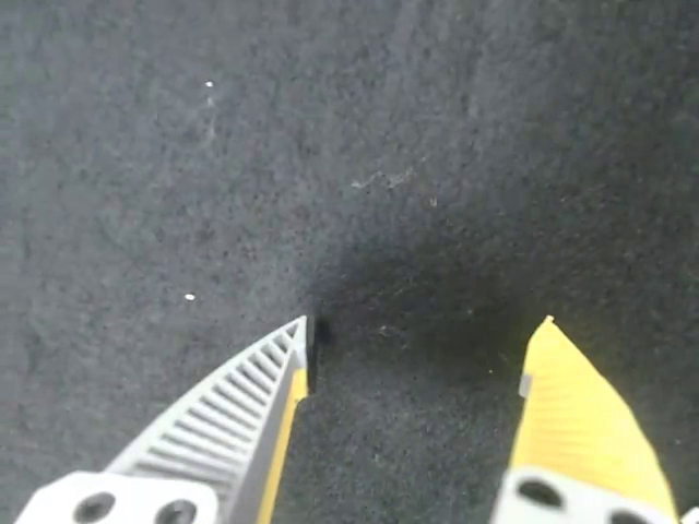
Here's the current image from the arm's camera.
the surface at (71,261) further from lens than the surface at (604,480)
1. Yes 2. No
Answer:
1. Yes
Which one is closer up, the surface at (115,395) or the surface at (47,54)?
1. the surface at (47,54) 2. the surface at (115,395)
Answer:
1. the surface at (47,54)
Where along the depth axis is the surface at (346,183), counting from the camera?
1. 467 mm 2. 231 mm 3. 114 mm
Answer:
3. 114 mm
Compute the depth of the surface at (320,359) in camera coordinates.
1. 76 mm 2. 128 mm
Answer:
2. 128 mm
